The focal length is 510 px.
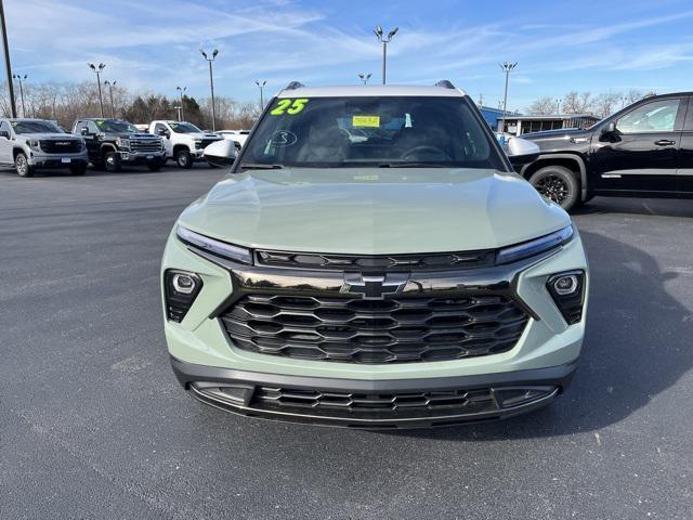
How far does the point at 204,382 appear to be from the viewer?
87.4 inches

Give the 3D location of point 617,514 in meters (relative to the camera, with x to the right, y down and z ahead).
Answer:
(1.10, 1.03, 2.08)

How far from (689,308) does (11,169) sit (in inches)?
928

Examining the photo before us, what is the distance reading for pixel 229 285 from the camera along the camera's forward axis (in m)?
2.11

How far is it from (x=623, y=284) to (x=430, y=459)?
3561 millimetres

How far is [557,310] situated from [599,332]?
6.56 ft

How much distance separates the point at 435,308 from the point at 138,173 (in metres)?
19.2

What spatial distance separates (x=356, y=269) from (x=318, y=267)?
0.50ft

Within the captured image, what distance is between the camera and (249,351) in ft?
7.03

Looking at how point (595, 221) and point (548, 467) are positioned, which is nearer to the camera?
point (548, 467)

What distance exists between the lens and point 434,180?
2.81m

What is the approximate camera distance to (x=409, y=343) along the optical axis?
207cm

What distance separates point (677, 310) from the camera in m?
4.31

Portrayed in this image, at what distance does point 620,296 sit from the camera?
4672 millimetres

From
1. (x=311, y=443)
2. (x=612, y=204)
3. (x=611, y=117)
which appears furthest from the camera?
(x=612, y=204)

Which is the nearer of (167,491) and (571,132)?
(167,491)

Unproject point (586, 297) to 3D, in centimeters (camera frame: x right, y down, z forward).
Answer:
(105, 16, 226)

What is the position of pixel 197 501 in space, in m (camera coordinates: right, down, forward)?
(-0.63, 1.02, 2.17)

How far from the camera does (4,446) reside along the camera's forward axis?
2527mm

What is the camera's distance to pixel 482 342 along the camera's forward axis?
2096 millimetres

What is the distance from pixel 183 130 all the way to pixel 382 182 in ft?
68.0

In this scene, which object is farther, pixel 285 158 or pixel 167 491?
pixel 285 158

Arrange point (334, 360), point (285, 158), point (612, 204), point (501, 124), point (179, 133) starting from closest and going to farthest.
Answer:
1. point (334, 360)
2. point (285, 158)
3. point (612, 204)
4. point (179, 133)
5. point (501, 124)
